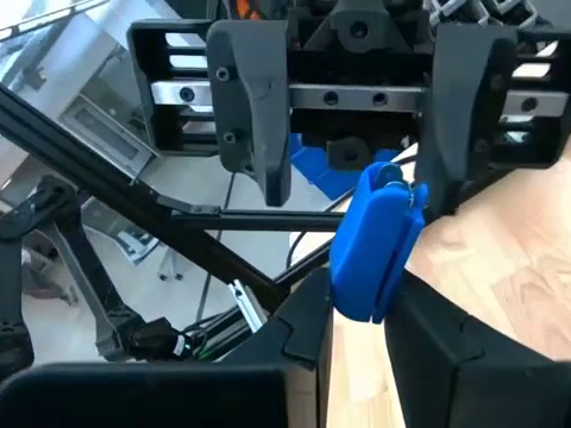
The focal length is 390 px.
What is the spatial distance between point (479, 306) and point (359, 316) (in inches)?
13.39

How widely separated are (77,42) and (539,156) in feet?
16.557

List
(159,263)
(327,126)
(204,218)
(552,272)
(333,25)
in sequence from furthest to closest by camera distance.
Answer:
(159,263) → (204,218) → (552,272) → (327,126) → (333,25)

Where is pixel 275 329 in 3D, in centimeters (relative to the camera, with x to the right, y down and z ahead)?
(-0.2, 2.1, 6.9)

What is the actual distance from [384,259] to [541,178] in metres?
0.423

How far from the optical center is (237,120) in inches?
6.06

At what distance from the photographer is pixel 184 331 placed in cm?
72.3

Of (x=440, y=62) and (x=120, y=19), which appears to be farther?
(x=120, y=19)

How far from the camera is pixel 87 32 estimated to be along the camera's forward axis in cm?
427.8

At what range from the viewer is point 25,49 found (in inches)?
164.59

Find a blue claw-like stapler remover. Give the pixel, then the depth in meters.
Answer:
[370,243], 0.086 meters

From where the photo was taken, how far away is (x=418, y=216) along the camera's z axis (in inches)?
3.25

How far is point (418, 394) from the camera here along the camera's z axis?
0.073 meters

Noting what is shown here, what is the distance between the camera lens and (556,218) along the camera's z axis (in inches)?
14.55

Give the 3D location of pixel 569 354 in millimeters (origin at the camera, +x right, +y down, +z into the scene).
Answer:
(231, 115, 292)

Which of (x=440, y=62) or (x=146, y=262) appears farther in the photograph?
(x=146, y=262)

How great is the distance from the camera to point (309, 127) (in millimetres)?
171

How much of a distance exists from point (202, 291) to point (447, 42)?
9.607 ft
